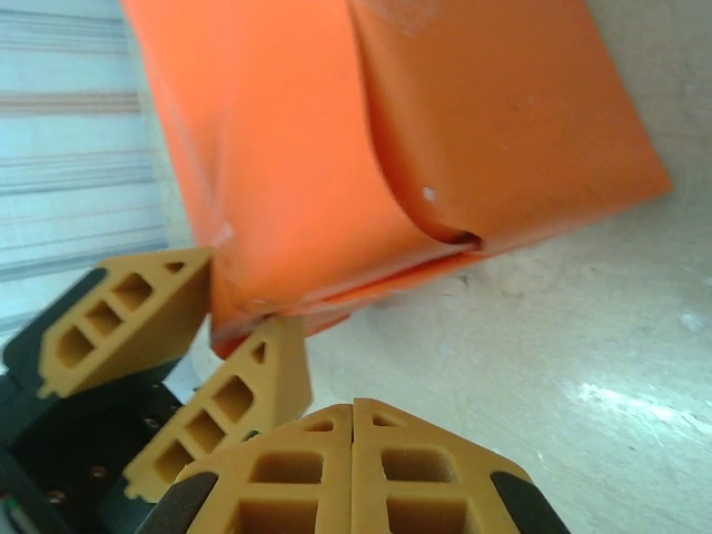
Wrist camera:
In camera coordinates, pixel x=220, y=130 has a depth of 124 millimeters.
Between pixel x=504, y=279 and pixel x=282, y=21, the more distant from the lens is pixel x=504, y=279.
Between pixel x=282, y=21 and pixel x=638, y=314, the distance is 107 millimeters.
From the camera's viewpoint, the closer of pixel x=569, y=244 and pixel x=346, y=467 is pixel x=346, y=467.
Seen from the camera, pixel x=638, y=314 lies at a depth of 110 millimeters.
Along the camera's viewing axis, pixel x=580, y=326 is 124 millimeters out.
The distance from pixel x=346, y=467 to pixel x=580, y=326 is 89 millimeters.
